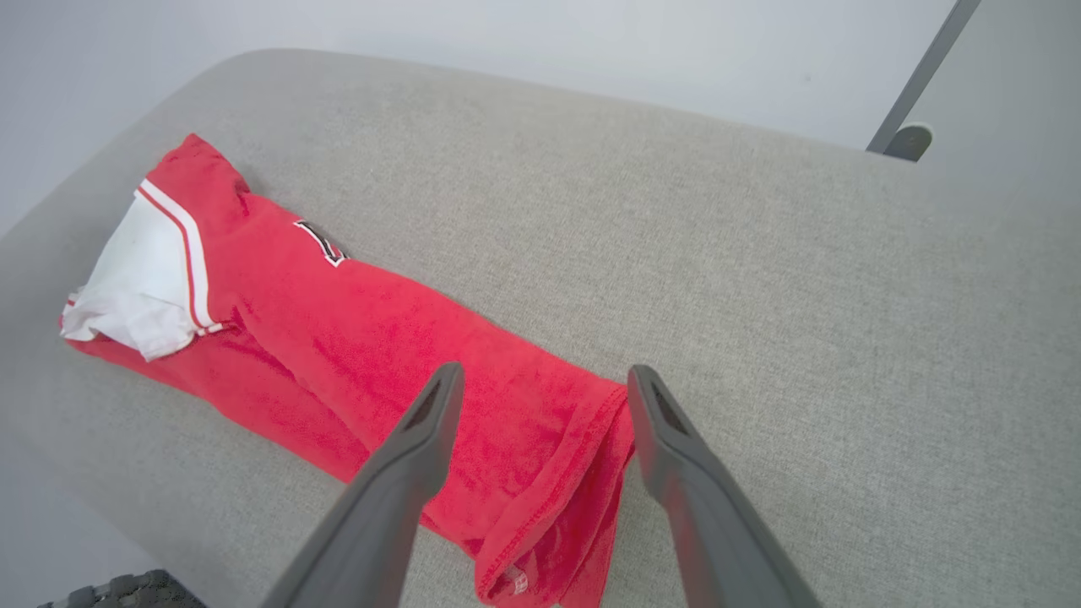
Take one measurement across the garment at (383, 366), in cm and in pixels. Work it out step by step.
True size ≈ 12.0 cm
Edge pixels: (323, 470), (429, 288)
Size in pixels = √((429 - 323)² + (470 - 288)²) = 211 px
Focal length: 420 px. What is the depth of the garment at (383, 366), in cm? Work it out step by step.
Distance from the camera = focal length × true size / size in pixels = 420 × 12.0 / 211 = 23.9 cm
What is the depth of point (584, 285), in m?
0.28
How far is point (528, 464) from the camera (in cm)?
20.8
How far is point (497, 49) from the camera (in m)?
0.62
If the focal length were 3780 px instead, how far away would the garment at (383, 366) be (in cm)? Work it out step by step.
Distance from the camera = focal length × true size / size in pixels = 3780 × 12.0 / 211 = 215.0 cm
